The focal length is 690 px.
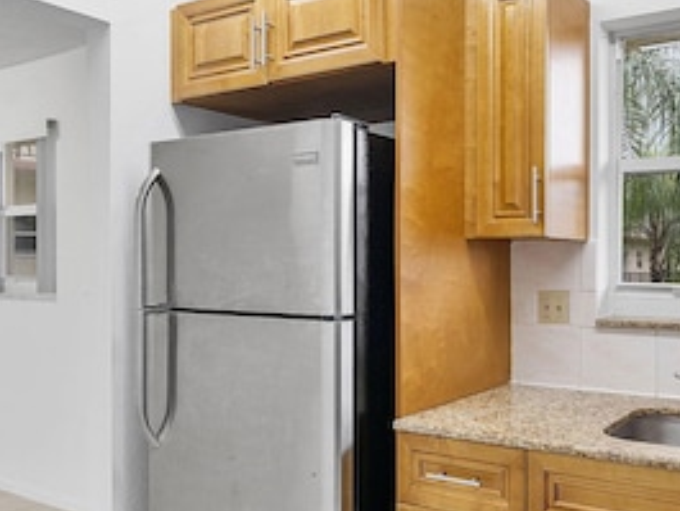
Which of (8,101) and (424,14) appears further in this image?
(8,101)

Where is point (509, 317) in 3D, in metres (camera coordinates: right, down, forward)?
(0.61, 0.22, 2.38)

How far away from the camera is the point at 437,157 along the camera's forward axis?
2.02 meters

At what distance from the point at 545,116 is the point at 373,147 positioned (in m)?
0.51

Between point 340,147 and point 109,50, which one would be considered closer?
point 340,147

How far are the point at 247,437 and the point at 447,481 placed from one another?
575mm

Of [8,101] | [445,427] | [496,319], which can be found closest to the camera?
[445,427]

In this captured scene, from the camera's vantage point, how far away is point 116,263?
240cm

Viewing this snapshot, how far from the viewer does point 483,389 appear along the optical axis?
7.32 feet

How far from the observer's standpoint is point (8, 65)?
4463 millimetres

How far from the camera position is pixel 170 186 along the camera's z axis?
2.27 metres

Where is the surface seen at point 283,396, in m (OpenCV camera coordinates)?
(-0.12, 0.38, 1.93)

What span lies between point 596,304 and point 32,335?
323cm

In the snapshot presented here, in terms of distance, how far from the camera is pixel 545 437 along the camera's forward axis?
1601 mm

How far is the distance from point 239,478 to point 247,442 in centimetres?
11

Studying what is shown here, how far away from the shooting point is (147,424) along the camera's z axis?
229 centimetres

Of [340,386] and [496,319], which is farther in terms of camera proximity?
[496,319]

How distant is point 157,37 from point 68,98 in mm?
1767

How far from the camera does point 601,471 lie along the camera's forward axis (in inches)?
58.5

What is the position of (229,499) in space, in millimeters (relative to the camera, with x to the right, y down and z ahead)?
(-275, 682, 2078)

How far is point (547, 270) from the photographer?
229 cm

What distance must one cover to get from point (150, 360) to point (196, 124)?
33.6 inches

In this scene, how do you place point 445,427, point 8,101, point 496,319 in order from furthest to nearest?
1. point 8,101
2. point 496,319
3. point 445,427
